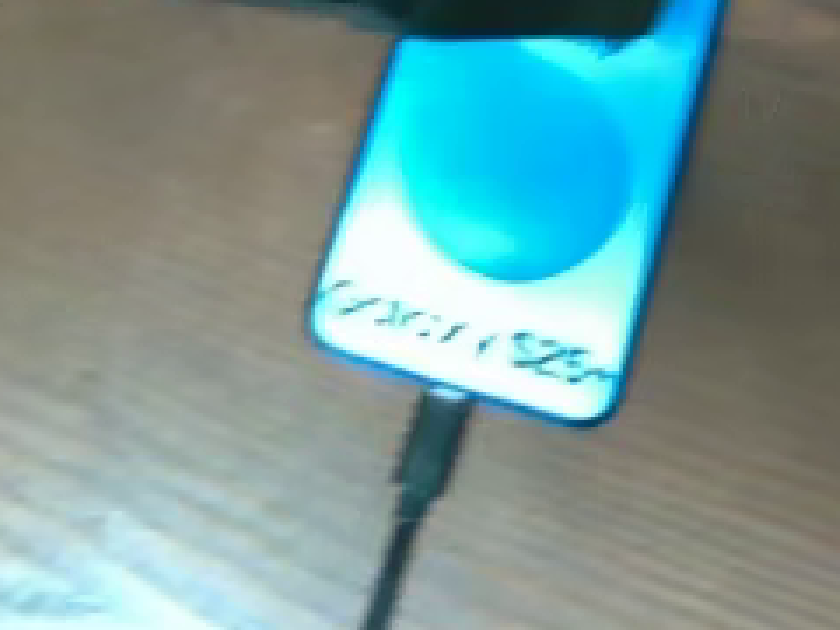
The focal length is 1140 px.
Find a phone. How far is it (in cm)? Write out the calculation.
Location: (505, 218)
Edges: (394, 53), (691, 135)
Size in the image = √((691 - 394)² + (135 - 53)²) = 308 px
Physical size ≈ 7.3 cm
Distance from the camera = focal length · physical size / size in the image = 1140 · 7.3 / 308 = 27.0 cm
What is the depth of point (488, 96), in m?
0.275
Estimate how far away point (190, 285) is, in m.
0.287
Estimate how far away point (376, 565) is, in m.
0.263
